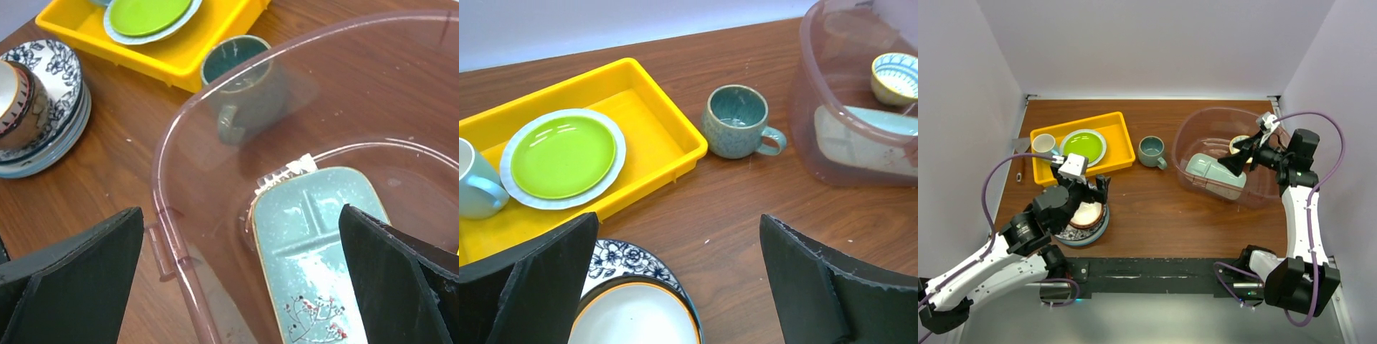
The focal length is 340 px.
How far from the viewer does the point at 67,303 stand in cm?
8.8

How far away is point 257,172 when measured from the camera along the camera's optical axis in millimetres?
426

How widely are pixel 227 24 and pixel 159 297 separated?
370 mm

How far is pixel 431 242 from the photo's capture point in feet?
1.127

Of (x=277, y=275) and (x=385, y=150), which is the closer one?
(x=277, y=275)

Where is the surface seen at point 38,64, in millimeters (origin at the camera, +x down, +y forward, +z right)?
(-178, 575, -315)

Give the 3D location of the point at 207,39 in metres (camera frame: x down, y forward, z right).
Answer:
(-0.218, 0.564, -0.035)

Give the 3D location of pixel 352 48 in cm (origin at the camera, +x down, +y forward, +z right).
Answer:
(-11.3, 30.8, 11.2)

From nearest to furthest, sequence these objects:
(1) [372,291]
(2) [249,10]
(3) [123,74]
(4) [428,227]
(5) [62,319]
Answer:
1. (5) [62,319]
2. (1) [372,291]
3. (4) [428,227]
4. (2) [249,10]
5. (3) [123,74]

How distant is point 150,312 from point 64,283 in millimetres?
337

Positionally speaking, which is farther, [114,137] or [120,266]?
[114,137]

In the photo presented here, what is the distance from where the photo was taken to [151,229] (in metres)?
0.270

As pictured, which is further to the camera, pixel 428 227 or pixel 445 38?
pixel 428 227

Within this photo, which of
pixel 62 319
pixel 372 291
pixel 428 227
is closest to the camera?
pixel 62 319

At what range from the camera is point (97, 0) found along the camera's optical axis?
602 millimetres

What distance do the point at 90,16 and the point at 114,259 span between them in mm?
699

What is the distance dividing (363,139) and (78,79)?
42.2 centimetres

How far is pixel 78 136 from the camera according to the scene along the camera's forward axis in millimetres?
524

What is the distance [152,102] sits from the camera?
0.538 metres

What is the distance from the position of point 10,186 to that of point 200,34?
0.386 m

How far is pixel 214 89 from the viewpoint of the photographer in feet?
0.989

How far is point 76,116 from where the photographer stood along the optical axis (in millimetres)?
511

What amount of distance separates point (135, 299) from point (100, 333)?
32.1 centimetres
